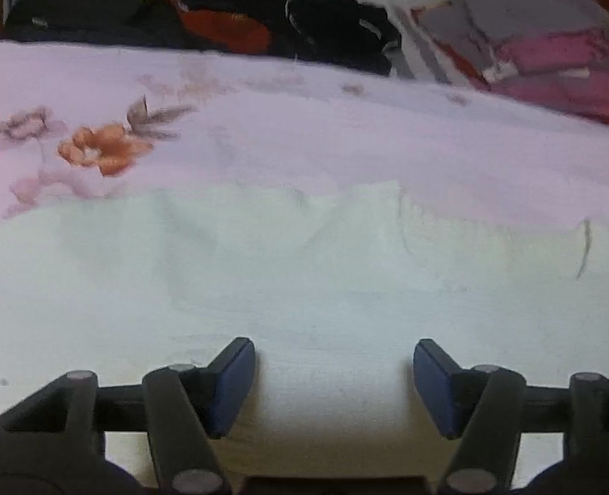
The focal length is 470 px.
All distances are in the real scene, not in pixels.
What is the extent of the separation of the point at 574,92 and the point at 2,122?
50.88 inches

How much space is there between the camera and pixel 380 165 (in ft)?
0.942

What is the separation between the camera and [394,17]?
4.794ft

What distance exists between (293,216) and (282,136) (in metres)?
0.077

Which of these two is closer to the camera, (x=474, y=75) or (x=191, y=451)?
(x=191, y=451)

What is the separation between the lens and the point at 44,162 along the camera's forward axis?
0.240m

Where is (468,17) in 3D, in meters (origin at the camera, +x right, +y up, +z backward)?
(0.528, 0.753, -1.325)

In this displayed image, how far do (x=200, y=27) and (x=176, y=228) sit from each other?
2.826ft

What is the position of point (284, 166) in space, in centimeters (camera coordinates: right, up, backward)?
(-1.2, 4.8, -27.0)

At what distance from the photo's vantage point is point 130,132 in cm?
27.4

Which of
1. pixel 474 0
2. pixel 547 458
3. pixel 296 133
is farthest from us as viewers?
pixel 474 0

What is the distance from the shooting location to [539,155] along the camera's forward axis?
338mm

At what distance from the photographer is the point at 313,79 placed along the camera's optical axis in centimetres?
38.0

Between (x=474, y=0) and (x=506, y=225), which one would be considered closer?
(x=506, y=225)

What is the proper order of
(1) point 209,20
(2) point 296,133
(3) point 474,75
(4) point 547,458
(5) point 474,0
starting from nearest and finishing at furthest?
(4) point 547,458 → (2) point 296,133 → (1) point 209,20 → (3) point 474,75 → (5) point 474,0

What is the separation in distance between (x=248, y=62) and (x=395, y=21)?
4.078 ft

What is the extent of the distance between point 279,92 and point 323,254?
166 mm

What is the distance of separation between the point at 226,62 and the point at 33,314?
281mm

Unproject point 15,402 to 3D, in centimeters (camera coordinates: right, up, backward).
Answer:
(-11.5, -6.1, -15.1)

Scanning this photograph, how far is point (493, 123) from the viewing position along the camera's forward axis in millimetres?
362

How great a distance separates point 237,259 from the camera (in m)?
0.215

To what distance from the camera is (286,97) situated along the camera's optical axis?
0.331 metres

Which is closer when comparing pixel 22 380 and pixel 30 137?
pixel 22 380
